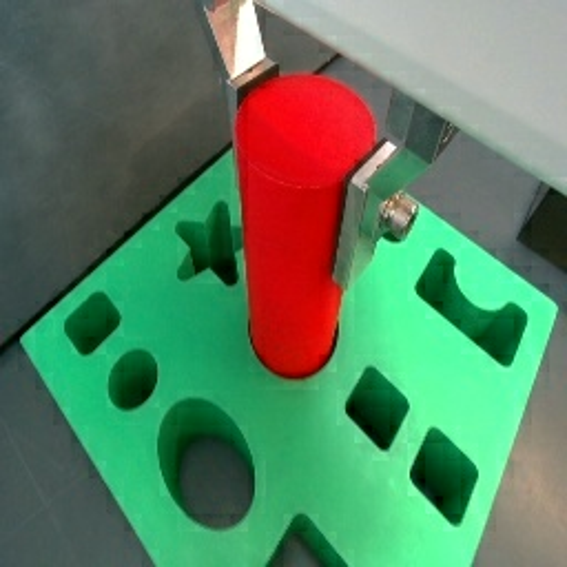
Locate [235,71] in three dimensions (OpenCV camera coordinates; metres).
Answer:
(-0.015, -0.061, 0.130)

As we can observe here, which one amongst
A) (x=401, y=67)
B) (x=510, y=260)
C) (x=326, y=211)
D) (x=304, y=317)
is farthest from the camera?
(x=510, y=260)

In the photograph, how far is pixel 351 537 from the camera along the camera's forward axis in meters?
0.15

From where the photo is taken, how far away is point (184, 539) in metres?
0.15

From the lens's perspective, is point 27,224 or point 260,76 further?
point 27,224

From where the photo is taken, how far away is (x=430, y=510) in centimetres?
16.0

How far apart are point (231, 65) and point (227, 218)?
0.418 feet

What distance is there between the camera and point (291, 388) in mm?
185

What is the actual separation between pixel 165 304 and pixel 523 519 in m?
0.23

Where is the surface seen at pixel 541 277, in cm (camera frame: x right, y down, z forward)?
(22.0, -0.5, 28.5)

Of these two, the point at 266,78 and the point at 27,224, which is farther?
the point at 27,224

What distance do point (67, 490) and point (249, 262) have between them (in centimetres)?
15.9

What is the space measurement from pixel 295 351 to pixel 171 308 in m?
0.08

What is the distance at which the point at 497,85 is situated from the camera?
6.1 cm

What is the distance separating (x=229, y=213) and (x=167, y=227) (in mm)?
43

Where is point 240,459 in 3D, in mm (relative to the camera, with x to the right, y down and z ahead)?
(-22, 80, 213)

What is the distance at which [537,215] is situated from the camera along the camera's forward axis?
0.28 metres

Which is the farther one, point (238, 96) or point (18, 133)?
point (18, 133)

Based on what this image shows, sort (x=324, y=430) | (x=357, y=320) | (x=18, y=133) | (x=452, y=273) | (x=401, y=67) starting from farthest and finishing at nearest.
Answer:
(x=18, y=133) > (x=452, y=273) > (x=357, y=320) > (x=324, y=430) > (x=401, y=67)

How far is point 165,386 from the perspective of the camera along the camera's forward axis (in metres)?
0.18

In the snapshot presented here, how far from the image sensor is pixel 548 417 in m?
0.23

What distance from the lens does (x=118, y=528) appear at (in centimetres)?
19.6

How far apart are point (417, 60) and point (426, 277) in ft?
0.65
